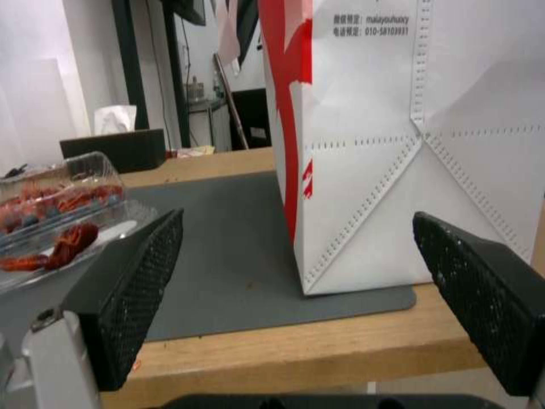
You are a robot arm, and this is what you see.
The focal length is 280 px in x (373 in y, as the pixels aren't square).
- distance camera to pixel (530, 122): 22 centimeters
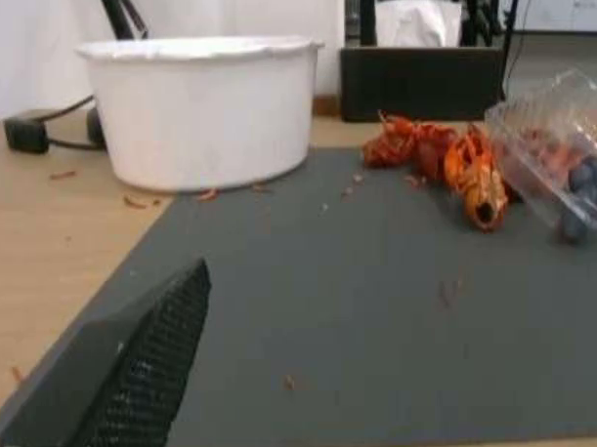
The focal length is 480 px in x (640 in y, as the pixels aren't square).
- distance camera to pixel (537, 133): 42 centimeters
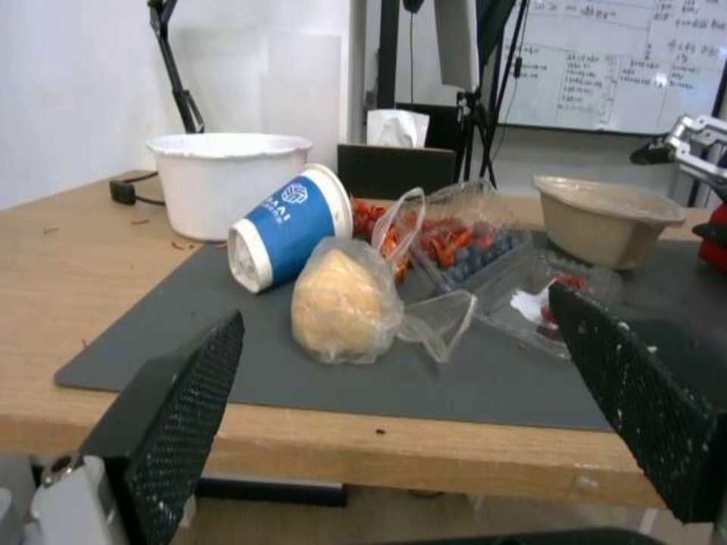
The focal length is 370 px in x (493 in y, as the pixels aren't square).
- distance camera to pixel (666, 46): 225 centimeters
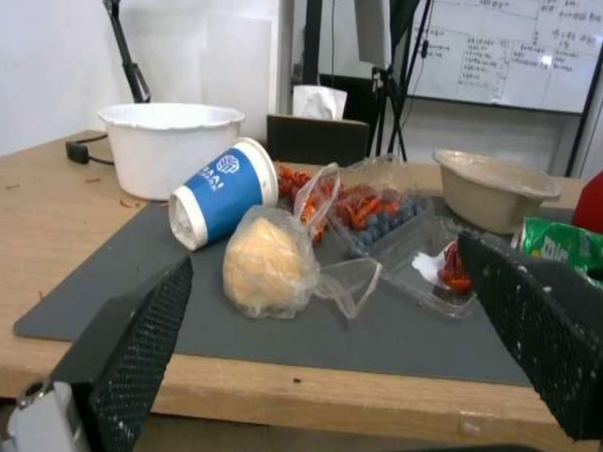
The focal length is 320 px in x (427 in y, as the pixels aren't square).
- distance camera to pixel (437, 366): 26 centimeters
